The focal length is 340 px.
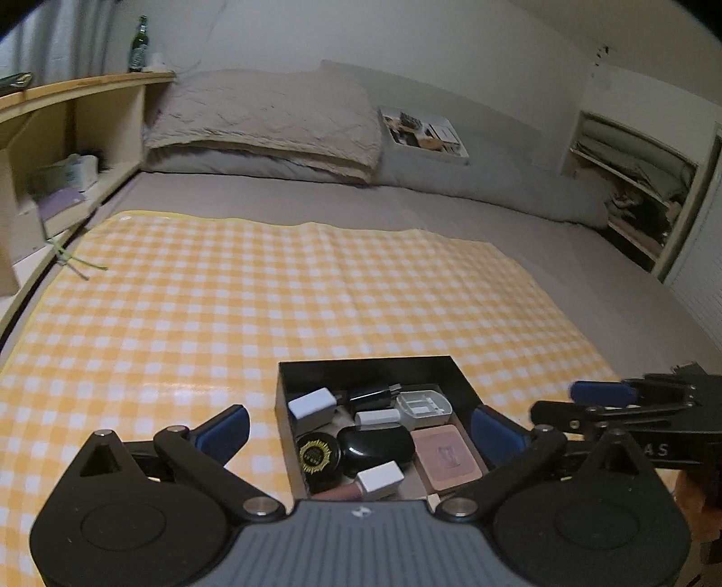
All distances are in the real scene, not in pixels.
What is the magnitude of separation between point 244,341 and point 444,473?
11.28 inches

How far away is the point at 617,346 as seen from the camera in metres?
0.628

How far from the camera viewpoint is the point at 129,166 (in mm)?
732

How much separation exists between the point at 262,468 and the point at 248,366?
0.137 m

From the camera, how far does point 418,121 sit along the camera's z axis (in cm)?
114.5

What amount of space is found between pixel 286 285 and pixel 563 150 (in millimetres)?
1861

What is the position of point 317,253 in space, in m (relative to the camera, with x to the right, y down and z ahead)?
(-0.083, -0.146, 0.638)

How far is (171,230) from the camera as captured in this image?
0.568 meters

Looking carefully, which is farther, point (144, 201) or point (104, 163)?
point (104, 163)

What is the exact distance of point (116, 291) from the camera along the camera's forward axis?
0.404 m

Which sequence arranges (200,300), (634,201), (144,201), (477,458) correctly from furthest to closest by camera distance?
(634,201) > (144,201) > (200,300) > (477,458)

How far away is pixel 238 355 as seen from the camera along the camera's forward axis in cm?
39.3

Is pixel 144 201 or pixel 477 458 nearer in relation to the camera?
pixel 477 458

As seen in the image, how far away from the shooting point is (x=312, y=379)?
34.2 centimetres

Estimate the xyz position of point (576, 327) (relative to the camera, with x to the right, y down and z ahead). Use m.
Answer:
(0.487, -0.004, 0.649)

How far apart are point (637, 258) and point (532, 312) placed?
1.146 metres

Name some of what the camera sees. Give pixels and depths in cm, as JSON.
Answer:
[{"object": "pink square compact", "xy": [447, 458], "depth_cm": 32.7}, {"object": "grey bed", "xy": [451, 217], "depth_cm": 98.8}, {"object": "shallow black rectangular box", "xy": [368, 368], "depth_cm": 35.9}, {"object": "grey plastic tray", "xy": [424, 407], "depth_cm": 37.5}, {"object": "yellow-and-white checked mat", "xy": [226, 316], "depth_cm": 44.3}, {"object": "glossy black oval case", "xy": [376, 445], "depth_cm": 31.0}]

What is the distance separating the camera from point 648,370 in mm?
582
